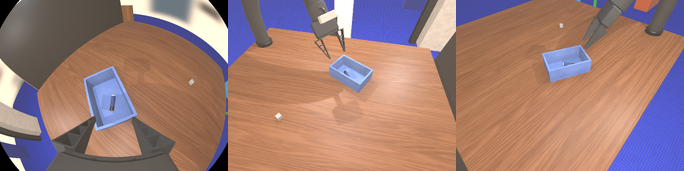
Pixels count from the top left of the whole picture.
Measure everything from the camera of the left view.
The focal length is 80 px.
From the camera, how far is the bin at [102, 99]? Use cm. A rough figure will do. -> 27 cm.
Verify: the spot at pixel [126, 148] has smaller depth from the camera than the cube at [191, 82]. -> Yes.
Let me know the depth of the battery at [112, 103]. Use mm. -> 240 mm.
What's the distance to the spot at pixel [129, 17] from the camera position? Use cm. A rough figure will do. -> 135 cm.
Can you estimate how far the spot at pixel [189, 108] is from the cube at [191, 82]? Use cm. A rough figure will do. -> 11 cm.
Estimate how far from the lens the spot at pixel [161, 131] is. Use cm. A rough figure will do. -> 18 cm.
